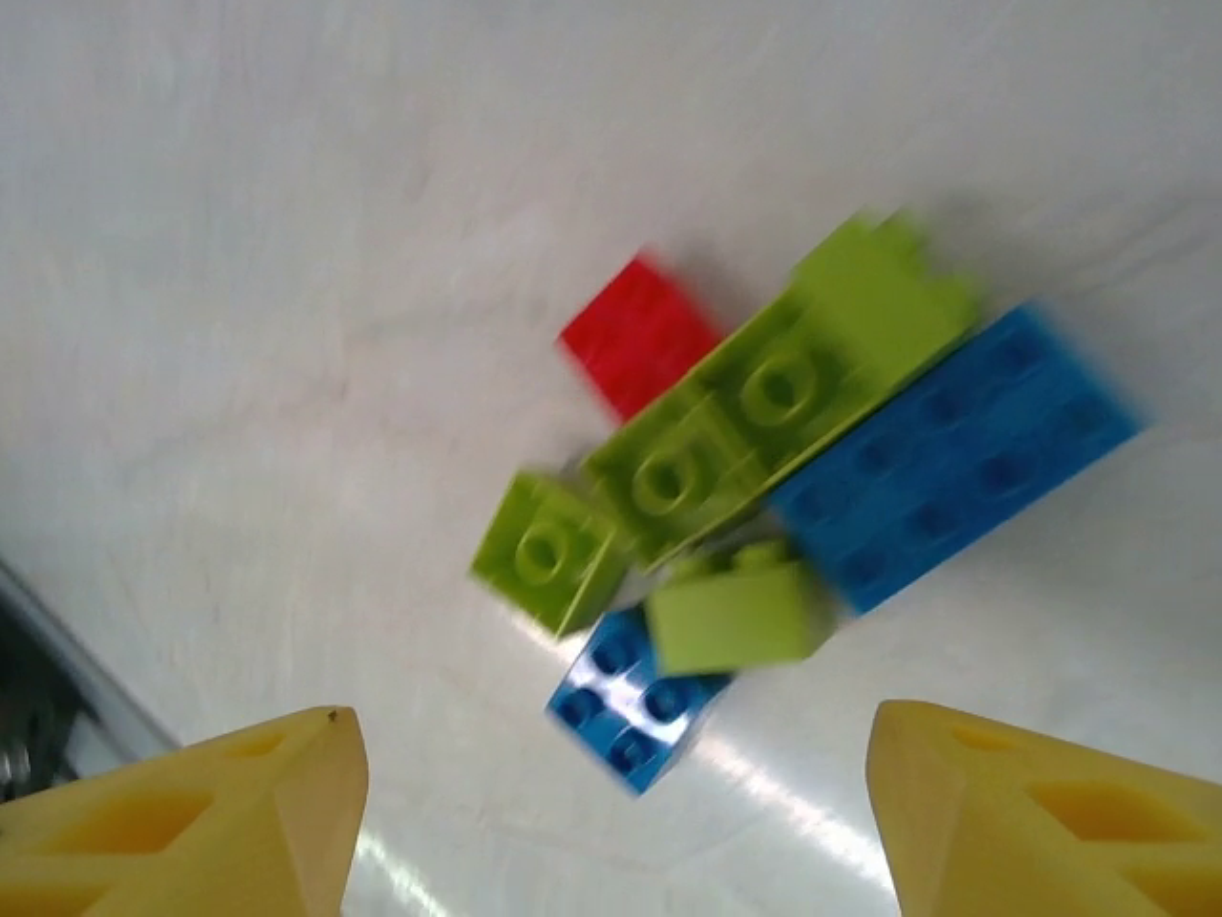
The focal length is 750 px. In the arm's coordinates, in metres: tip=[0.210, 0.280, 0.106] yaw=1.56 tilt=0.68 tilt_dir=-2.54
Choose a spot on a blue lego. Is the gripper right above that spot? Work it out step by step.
Blue lego: at (1007, 419)
Going straight down, the gripper lands at: (751, 656)
Gap right in the picture ≈ 0.050 m
Gap up in the picture ≈ 0.046 m
Picture right, in the arm's axes = (cos(yaw), sin(yaw)) = (cos(1.56), sin(1.56)) = (0.011, 1.000)
Picture up, in the arm's axes = (-sin(yaw), cos(yaw)) = (-1.000, 0.011)
Move = gap right × picture right + gap up × picture up = 0.050 × (0.011, 1.000) + 0.046 × (-1.000, 0.011) = (-0.045, 0.051) m
Goal = tip + move = (0.210, 0.280) + (-0.045, 0.051) = (0.165, 0.331) m
Length of the move = √((-0.045)² + 0.051²) = 0.068 m
Lined up (within 0.02 m)? 0.068 ≥ 0.02, so no
